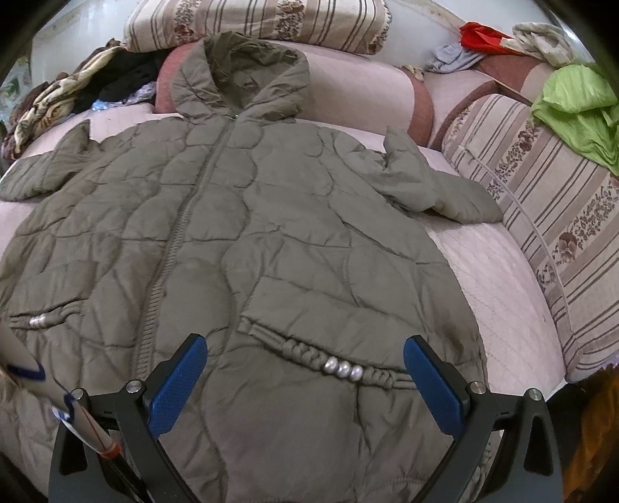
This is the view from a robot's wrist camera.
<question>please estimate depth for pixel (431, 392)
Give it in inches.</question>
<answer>2.8 in</answer>
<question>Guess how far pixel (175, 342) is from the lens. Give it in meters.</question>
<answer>0.129 m</answer>
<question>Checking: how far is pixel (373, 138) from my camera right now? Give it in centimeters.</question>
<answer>54.1 cm</answer>
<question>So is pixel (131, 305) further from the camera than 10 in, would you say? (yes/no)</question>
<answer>no</answer>
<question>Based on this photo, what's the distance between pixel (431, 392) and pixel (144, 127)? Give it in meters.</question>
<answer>0.521 m</answer>
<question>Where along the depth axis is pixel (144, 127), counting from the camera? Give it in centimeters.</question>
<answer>31.0 cm</answer>
